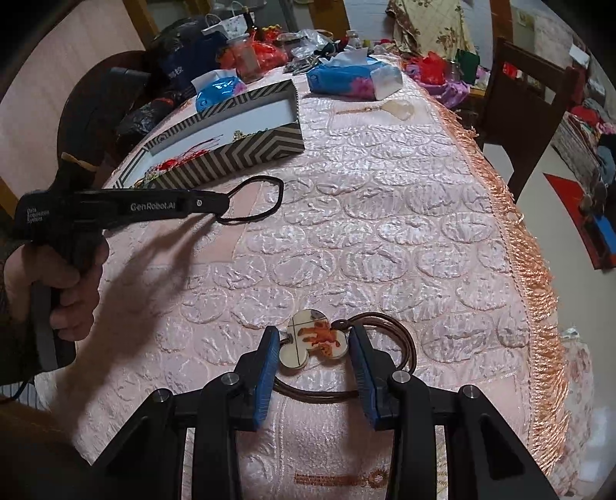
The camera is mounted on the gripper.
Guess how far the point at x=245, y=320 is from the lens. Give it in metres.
0.144 metres
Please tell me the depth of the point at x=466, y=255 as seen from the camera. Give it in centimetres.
13.1 centimetres
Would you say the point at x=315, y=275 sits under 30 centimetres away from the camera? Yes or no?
Yes
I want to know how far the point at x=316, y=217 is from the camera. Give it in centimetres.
17.4 centimetres
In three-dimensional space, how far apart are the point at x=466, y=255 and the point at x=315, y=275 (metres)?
0.101 metres
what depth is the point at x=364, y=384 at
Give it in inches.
3.2 inches
